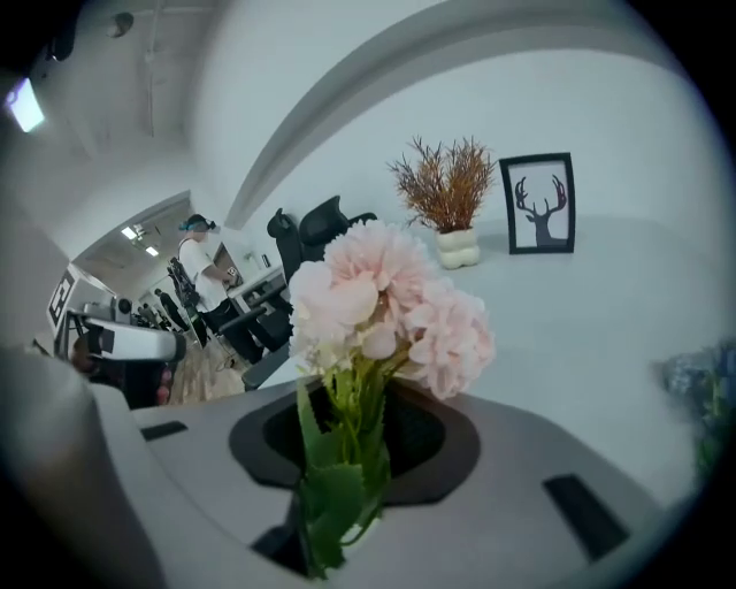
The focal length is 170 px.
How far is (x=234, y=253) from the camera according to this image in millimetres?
2023

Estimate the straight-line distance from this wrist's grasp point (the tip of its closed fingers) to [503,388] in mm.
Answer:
157

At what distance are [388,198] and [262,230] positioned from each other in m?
1.393

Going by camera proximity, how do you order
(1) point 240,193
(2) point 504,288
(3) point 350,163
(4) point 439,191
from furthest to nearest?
(1) point 240,193, (3) point 350,163, (4) point 439,191, (2) point 504,288

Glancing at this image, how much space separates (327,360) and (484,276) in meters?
0.335

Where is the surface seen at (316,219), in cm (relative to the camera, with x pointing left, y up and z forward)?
(20.8, 34.4, 76.3)

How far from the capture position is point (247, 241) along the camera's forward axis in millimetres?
1927

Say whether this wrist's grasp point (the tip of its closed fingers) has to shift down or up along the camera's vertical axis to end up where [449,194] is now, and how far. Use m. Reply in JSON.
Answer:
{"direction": "up", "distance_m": 0.238}

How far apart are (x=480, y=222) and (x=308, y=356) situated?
0.736 metres

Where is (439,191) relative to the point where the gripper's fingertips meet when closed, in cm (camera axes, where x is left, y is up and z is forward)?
(-15.8, 24.8, 18.5)

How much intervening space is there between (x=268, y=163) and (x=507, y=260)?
1375 mm

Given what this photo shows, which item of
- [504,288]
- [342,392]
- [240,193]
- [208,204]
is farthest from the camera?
[208,204]

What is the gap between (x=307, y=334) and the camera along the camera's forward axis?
92 mm

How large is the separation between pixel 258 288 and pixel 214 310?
46.9cm

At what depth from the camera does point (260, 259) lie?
1.931 metres

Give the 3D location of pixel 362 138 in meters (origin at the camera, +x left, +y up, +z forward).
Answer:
(-0.006, 0.669, 0.608)

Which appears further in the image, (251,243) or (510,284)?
(251,243)

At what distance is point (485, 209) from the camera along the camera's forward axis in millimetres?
524

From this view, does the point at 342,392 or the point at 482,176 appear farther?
the point at 482,176

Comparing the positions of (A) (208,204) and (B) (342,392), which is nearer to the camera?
(B) (342,392)

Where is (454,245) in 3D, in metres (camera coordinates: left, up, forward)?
(-0.193, 0.098, 0.328)

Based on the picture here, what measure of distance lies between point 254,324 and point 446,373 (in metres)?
0.902

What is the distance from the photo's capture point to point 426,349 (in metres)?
0.083

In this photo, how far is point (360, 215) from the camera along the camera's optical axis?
0.678m

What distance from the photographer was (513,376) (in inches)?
5.33

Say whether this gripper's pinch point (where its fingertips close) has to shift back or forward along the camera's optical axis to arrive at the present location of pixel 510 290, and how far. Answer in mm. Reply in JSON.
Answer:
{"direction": "forward", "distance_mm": 129}

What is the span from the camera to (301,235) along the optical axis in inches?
33.84
